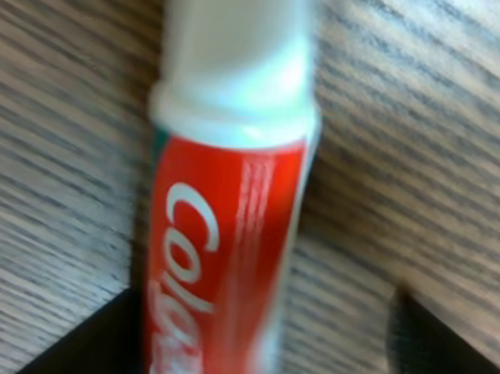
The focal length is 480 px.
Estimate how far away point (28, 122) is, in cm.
7.9
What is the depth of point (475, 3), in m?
0.07
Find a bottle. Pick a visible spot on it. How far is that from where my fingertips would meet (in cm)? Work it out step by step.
Where the fingertips would meet: pixel (263, 315), depth: about 9.5 cm
Bottle: pixel (232, 101), depth: about 6.6 cm
Forward = object depth - fingertip depth = 6.6 - 9.5 = -2.9 cm
Right of the fingertips: about -0.4 cm
Down from the fingertips: about -4.0 cm
Total distance = sqrt(forward^2 + right^2 + down^2) = sqrt((-2.9)^2 + (-0.4)^2 + (-4.0)^2) = 5.0 cm
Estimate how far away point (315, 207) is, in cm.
8.4
